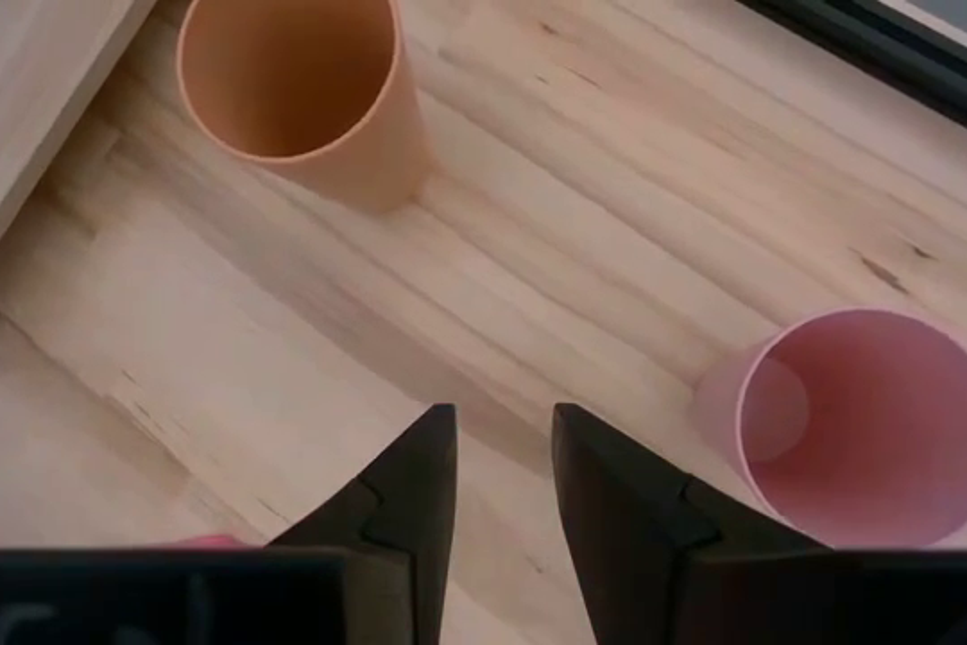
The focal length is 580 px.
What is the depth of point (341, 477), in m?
0.323
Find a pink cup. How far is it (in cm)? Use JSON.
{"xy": [865, 430], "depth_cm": 24.4}
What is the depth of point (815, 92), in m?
0.301
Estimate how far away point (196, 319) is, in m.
0.342
